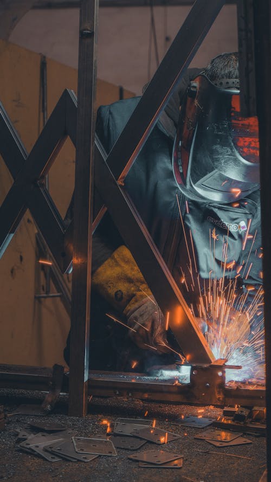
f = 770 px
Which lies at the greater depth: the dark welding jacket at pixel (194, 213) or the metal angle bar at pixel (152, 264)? I think the dark welding jacket.
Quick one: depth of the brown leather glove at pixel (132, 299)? It's roughly 204 cm from the lens.
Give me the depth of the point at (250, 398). About 161 cm.
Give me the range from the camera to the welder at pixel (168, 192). Roughly 222 cm.
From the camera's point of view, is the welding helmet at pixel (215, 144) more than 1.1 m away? Yep
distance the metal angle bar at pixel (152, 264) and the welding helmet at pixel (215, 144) Looks like 34 cm.
